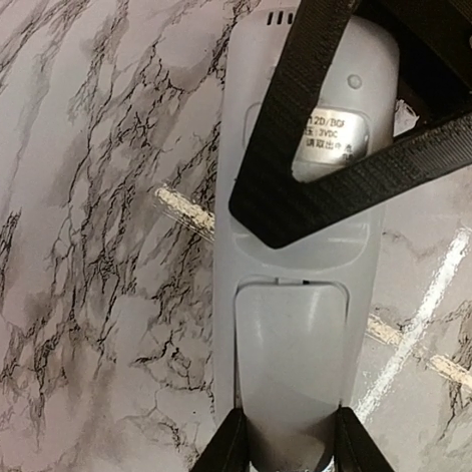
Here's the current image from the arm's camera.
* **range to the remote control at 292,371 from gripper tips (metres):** 0.025
